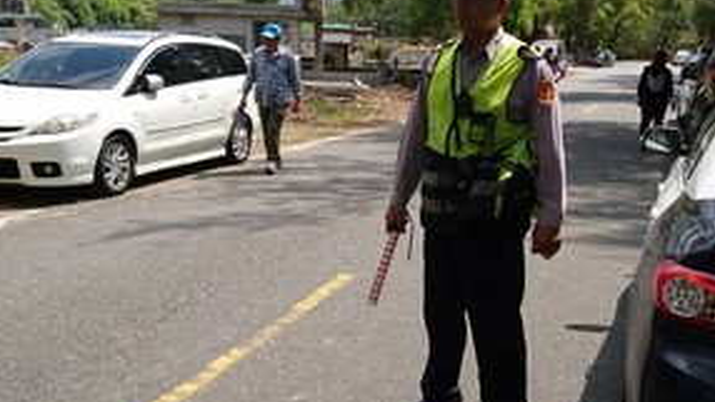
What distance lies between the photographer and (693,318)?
2.69 metres

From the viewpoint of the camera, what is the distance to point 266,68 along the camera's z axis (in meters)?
10.8

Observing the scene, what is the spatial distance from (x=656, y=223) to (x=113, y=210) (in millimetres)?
6133

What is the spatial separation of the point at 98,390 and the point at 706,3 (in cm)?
4879

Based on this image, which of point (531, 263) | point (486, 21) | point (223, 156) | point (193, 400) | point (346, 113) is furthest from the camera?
point (346, 113)

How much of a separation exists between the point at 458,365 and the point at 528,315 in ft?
5.80

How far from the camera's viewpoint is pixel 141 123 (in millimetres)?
9929

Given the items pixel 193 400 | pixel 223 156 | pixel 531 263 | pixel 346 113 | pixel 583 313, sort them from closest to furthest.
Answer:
pixel 193 400 < pixel 583 313 < pixel 531 263 < pixel 223 156 < pixel 346 113

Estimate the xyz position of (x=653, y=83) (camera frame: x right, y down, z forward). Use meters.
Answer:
(4.53, -1.80, 14.42)

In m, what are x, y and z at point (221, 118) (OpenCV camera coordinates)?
(-1.62, -0.99, 11.44)

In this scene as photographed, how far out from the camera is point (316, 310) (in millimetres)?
5634

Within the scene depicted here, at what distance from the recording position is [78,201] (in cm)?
923

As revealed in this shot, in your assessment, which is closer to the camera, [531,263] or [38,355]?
[38,355]

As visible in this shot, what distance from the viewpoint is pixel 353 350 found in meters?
4.95

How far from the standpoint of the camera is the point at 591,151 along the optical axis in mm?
14576

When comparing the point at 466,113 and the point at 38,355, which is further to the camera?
the point at 38,355

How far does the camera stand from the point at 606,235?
8.07 meters

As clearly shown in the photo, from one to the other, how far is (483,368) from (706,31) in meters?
58.9

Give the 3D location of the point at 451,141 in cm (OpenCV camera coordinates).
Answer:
(36, -23, 359)

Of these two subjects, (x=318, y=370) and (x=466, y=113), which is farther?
(x=318, y=370)

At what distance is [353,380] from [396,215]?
3.28 ft

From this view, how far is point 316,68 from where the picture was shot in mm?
37318

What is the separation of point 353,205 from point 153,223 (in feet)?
6.56
